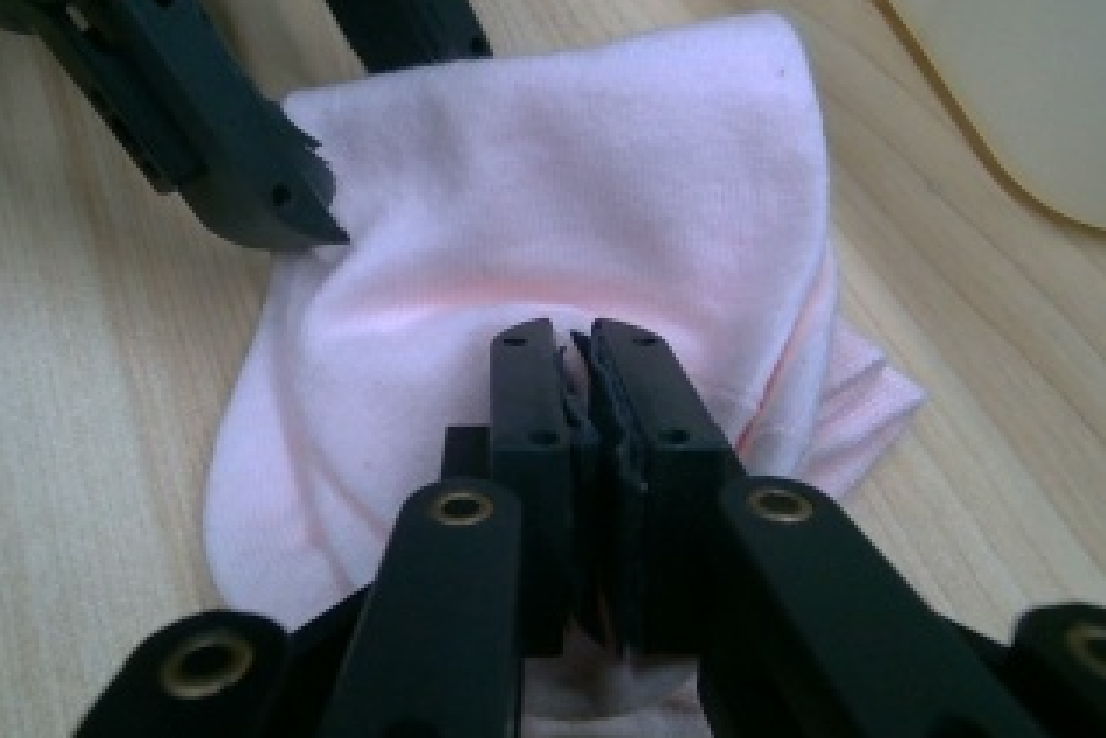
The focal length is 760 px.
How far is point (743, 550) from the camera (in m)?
0.062
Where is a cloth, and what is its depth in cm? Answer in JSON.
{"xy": [586, 183], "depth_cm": 9.5}
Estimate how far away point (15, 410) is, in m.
0.110
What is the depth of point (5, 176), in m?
0.127
